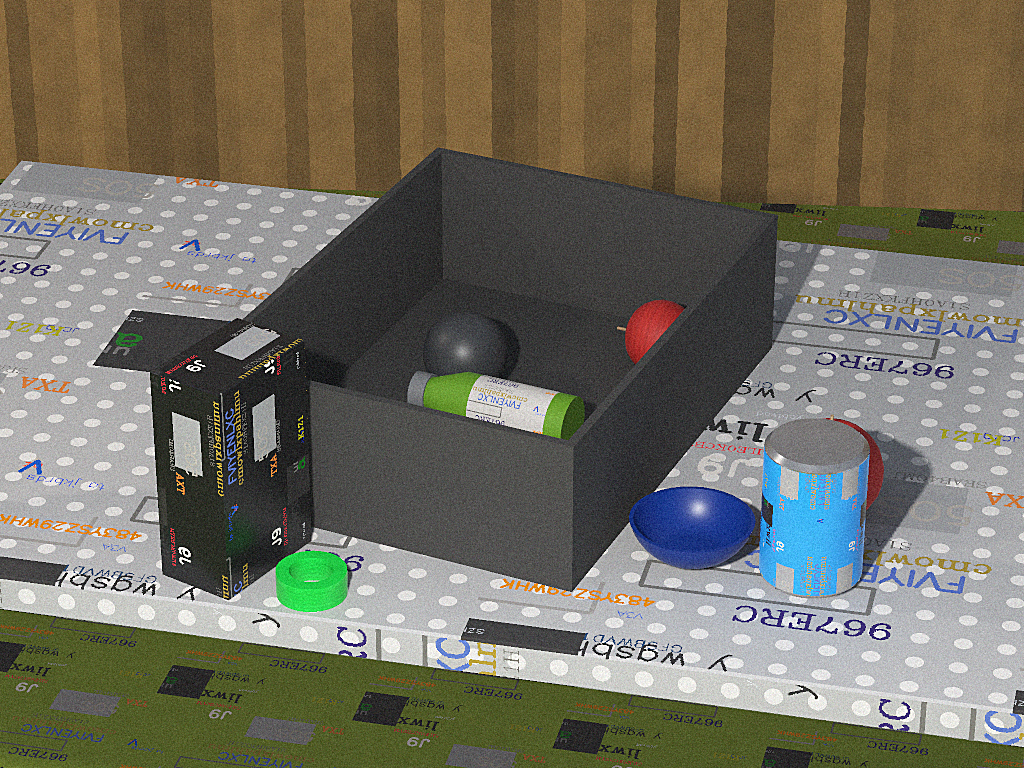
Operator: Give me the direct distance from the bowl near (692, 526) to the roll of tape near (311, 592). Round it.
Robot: Around 1 foot.
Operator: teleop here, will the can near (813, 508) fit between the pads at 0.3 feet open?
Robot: Yes.
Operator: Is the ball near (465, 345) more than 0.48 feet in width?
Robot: No.
